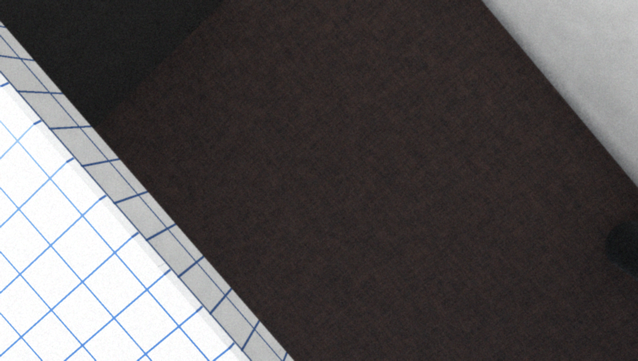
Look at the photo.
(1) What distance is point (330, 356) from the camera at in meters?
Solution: 0.979
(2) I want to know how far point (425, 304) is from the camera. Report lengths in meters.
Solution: 0.940
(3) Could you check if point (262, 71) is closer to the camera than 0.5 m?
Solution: No.
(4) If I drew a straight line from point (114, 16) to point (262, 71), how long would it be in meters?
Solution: 0.290
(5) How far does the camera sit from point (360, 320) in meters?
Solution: 0.960
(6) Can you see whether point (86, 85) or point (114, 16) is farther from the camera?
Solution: point (86, 85)
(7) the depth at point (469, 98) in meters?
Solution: 0.877
